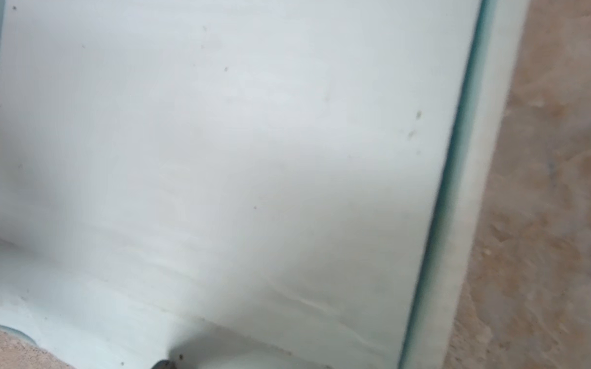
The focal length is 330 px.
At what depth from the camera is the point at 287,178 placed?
0.08 meters

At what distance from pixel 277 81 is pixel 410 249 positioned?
4.8 centimetres

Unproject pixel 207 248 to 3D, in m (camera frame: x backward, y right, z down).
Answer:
(-0.086, -0.024, 0.016)

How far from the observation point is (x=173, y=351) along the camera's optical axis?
0.300 ft

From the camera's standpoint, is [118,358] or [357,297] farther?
[118,358]

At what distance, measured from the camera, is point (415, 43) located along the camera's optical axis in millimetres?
73

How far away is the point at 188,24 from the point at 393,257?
7.7cm

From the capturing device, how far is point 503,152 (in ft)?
0.34

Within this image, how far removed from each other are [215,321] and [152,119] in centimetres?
5.5

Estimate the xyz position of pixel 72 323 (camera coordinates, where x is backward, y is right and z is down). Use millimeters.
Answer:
(-105, -74, 43)

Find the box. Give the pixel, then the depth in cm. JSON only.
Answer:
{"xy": [227, 104], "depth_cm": 8.5}

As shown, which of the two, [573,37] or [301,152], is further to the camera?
[573,37]

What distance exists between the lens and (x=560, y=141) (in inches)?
3.99

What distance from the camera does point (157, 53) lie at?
0.09 m

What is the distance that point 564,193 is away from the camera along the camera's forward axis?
0.331 ft

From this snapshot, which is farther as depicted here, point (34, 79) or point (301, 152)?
point (34, 79)

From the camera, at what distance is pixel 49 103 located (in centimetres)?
10.3
